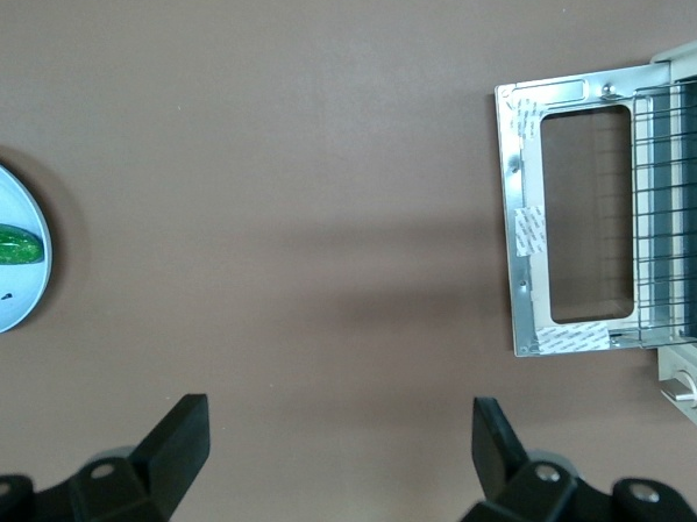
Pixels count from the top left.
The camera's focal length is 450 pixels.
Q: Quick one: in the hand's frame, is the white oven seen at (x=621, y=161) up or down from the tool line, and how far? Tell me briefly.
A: Go 100 mm up.
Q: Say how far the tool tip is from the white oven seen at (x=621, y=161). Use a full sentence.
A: The white oven seen at (x=621, y=161) is located 448 mm from the end effector's fingertips.
